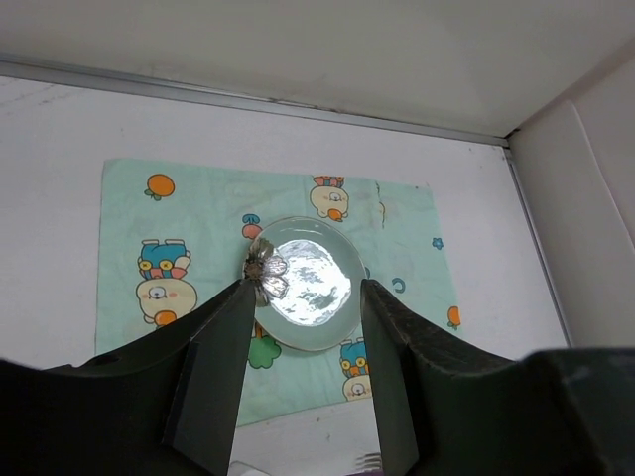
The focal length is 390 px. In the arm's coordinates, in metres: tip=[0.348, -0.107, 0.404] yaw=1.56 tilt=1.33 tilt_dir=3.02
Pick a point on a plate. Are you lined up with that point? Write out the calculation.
Plate: pixel (319, 312)
Spot straight below the gripper: (186, 373)
Offset right in the image ~ 0.178 m
Offset up in the image ~ 0.093 m
Image right, in the arm's axes = (cos(yaw), sin(yaw)) = (cos(1.56), sin(1.56)) = (0.011, 1.000)
Image up, in the arm's axes = (-sin(yaw), cos(yaw)) = (-1.000, 0.011)
Move = offset right * image right + offset up * image up = 0.178 * (0.011, 1.000) + 0.093 * (-1.000, 0.011) = (-0.091, 0.179) m
New position = tip + move = (0.348, -0.107) + (-0.091, 0.179) = (0.257, 0.072) m
Length of the move = sqrt((-0.091)**2 + 0.179**2) = 0.201 m
Lined up (within 0.02 m)? 0.201 >= 0.02, so no
